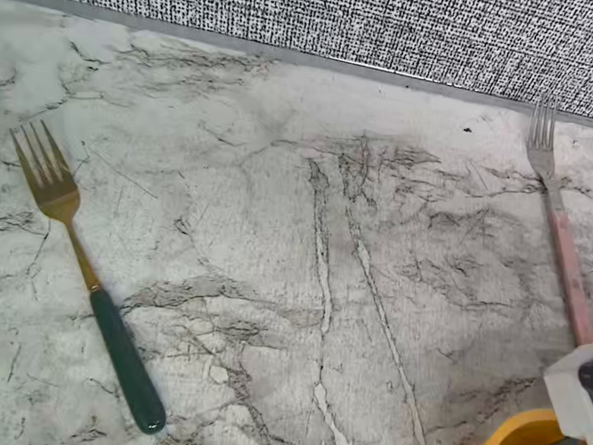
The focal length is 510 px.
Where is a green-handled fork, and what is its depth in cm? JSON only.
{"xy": [46, 171], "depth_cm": 31.6}
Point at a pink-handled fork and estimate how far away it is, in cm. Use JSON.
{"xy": [543, 123], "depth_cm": 44.6}
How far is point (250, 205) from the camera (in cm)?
34.7
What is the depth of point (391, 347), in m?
0.33
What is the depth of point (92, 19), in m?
0.38
